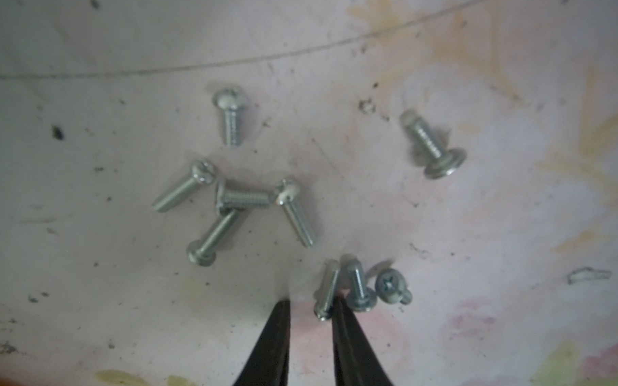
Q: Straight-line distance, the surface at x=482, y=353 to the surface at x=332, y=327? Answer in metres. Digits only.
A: 0.077
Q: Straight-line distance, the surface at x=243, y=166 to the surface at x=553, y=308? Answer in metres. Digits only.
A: 0.141
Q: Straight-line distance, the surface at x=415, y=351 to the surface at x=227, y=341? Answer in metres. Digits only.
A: 0.087
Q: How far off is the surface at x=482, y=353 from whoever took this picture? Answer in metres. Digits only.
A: 0.113
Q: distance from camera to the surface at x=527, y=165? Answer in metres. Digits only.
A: 0.071
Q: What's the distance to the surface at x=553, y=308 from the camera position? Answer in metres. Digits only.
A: 0.100
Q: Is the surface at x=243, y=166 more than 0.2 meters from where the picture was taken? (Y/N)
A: N
